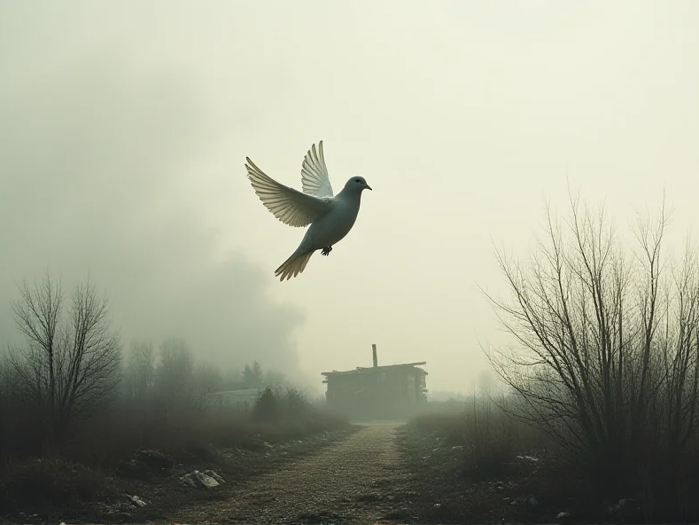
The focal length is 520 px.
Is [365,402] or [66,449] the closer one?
[66,449]

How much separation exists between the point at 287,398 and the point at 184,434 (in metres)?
19.0

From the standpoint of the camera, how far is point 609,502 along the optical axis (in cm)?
984

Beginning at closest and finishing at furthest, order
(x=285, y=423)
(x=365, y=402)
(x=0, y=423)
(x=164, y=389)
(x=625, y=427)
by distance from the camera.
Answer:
(x=625, y=427)
(x=0, y=423)
(x=285, y=423)
(x=164, y=389)
(x=365, y=402)

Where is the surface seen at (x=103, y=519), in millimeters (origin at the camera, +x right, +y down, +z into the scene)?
(-5119, 5328, 10817)

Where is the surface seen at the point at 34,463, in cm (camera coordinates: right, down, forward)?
(-733, 467, 1212)

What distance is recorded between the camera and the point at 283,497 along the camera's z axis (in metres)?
12.7

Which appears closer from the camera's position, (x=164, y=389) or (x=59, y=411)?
(x=59, y=411)

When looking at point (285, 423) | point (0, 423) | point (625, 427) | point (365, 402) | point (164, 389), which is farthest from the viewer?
point (365, 402)

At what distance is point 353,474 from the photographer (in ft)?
52.1

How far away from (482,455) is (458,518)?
2.80 metres

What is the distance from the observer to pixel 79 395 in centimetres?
1710

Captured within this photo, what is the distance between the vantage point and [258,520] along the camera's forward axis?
10.7m

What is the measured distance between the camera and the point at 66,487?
11574 millimetres

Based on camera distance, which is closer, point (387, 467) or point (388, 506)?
point (388, 506)

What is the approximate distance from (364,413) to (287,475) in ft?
145

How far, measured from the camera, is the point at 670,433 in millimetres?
10124

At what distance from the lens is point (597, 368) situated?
35.6ft

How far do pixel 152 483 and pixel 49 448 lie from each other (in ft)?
9.59

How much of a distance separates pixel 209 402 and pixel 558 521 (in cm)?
3045

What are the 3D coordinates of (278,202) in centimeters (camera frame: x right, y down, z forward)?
(-52, -44, 380)

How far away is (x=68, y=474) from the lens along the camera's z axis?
1207 cm

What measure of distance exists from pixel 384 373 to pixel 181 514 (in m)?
51.5
